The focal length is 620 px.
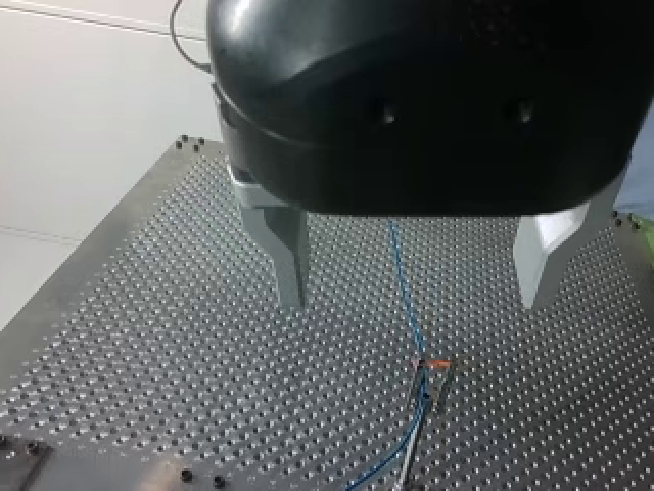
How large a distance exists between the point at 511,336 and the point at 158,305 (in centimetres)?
43.8

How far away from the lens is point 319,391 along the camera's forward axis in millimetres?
667

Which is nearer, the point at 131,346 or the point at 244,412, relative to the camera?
the point at 244,412

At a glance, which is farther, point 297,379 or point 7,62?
point 7,62

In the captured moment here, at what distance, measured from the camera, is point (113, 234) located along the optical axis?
0.872 metres

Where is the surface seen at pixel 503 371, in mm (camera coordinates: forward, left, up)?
(718, -209, -149)

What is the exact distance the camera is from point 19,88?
167.0 cm

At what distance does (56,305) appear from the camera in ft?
2.437

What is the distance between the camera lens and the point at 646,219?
107.0 centimetres

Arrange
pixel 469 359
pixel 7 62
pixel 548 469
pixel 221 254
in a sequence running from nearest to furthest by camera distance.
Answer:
1. pixel 548 469
2. pixel 469 359
3. pixel 221 254
4. pixel 7 62

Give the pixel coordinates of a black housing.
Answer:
[440,93]

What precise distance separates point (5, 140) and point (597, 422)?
1.686 m

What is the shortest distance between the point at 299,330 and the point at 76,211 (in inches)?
52.94

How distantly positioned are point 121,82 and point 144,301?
1.003 m

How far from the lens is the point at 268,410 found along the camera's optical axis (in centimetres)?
64.2

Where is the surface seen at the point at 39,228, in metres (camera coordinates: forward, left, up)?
(1.942, 0.861, 0.051)

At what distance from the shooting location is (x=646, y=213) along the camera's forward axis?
42.77 inches

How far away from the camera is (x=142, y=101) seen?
5.320 ft
